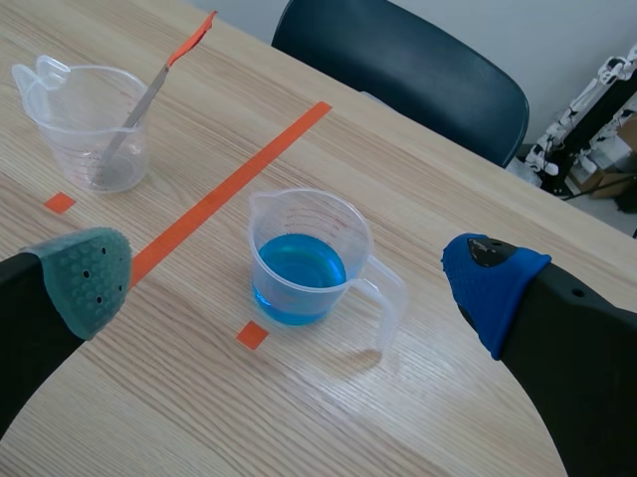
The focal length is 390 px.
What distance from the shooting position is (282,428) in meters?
0.29

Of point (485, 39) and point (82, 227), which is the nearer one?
point (82, 227)

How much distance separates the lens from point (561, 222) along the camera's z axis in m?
0.51

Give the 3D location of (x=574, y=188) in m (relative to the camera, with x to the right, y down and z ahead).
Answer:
(1.487, -0.287, 2.290)

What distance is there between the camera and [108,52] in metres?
0.50

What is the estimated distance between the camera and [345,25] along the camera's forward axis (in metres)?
0.63

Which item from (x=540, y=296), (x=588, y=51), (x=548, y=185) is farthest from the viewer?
(x=548, y=185)

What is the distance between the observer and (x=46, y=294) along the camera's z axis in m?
0.08

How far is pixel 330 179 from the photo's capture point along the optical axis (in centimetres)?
45.5

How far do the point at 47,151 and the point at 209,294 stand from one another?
22.9 cm

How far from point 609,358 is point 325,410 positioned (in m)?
0.27

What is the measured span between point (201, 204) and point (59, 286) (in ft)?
1.04

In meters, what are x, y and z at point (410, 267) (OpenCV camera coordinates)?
(0.089, 0.033, 0.406)

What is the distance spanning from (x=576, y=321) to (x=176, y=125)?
18.07 inches

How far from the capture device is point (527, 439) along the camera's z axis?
0.33 meters

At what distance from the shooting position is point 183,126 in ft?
1.48

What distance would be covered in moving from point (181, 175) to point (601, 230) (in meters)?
0.54

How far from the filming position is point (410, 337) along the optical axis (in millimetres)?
357

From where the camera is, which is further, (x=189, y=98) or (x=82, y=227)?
(x=189, y=98)

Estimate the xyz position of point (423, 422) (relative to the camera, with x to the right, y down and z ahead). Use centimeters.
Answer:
(8.0, 15.2, 31.4)

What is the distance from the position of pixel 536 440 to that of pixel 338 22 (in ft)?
2.05

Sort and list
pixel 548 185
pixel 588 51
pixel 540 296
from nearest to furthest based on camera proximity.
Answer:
pixel 540 296 < pixel 588 51 < pixel 548 185

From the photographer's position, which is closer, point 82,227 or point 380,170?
point 82,227
